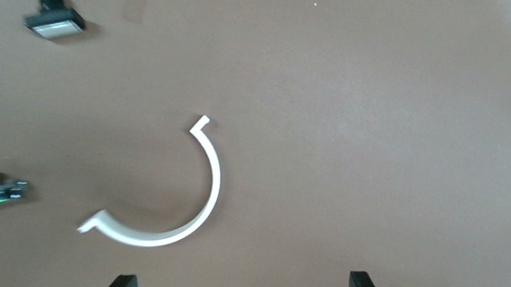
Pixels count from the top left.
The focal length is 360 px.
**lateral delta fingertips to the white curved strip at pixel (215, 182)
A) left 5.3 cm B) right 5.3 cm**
A

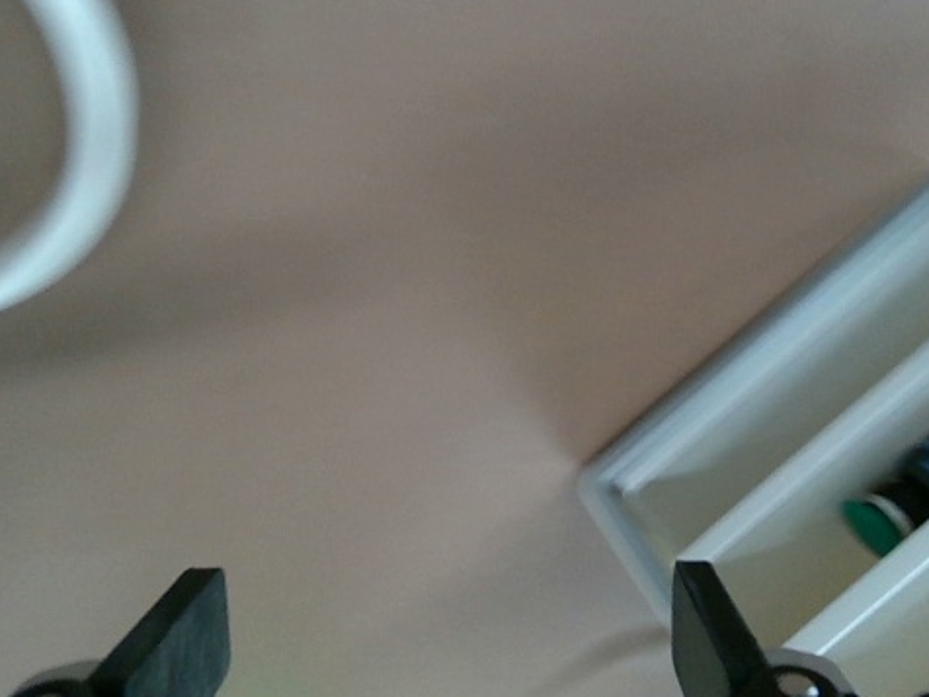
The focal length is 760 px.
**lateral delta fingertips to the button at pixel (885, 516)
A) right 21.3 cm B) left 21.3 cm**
A

